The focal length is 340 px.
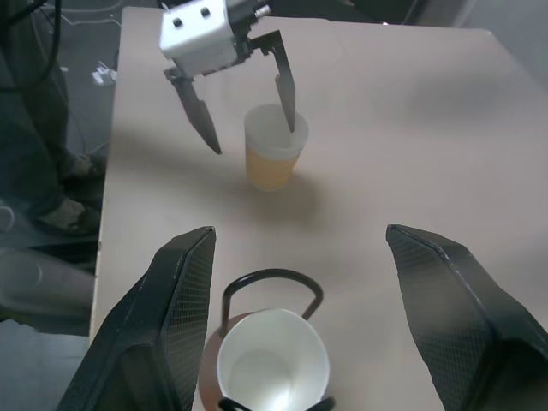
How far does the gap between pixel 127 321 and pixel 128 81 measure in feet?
1.632

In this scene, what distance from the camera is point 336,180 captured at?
43.3cm

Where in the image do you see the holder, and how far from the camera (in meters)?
[272, 364], 0.299 meters

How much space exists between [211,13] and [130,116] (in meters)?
0.278

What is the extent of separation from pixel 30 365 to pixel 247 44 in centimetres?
109.0

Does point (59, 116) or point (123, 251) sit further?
point (59, 116)

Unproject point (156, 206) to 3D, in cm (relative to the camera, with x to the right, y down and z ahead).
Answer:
(-12.7, 0.2, 37.7)

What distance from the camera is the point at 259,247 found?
36.3cm

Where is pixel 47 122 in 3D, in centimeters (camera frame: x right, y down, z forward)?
(-58.0, -21.8, 87.3)

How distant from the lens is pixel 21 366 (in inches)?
36.13

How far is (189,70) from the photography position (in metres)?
0.234

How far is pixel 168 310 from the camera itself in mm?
64

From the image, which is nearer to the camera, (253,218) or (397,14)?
(253,218)

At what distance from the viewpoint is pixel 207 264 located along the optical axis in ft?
0.307

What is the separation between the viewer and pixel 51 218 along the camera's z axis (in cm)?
103.6

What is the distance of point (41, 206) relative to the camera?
98.4cm

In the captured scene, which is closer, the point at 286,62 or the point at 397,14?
the point at 286,62
